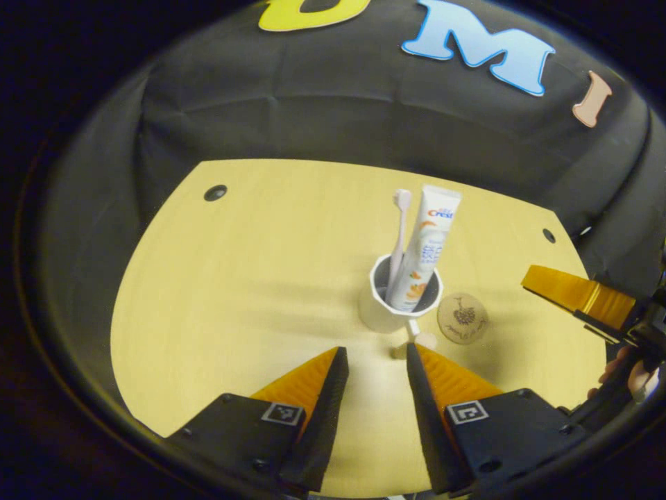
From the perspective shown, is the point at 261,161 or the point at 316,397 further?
the point at 261,161

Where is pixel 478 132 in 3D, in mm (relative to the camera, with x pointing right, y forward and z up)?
(350, 390, 345)

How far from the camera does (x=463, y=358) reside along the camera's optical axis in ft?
0.78

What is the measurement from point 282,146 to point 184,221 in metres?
0.35

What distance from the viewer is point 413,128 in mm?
444

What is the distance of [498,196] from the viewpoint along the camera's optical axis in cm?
45.2

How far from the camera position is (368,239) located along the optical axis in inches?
14.15

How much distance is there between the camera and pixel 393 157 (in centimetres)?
52.8

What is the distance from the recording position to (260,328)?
0.27m

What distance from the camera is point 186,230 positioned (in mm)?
365

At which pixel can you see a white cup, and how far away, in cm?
(383, 309), 20.0 cm

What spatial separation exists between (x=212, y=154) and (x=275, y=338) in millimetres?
680

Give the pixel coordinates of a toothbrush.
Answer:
(399, 229)

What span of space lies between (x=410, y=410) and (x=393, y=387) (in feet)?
0.15

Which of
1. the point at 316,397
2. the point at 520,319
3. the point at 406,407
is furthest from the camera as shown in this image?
the point at 520,319

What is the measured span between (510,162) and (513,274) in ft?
1.26

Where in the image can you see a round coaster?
(463, 318)

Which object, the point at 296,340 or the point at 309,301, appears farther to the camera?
the point at 309,301

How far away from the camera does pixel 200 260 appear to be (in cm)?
32.8

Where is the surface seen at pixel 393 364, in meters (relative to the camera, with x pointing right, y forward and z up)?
(0.072, 0.239, -0.167)
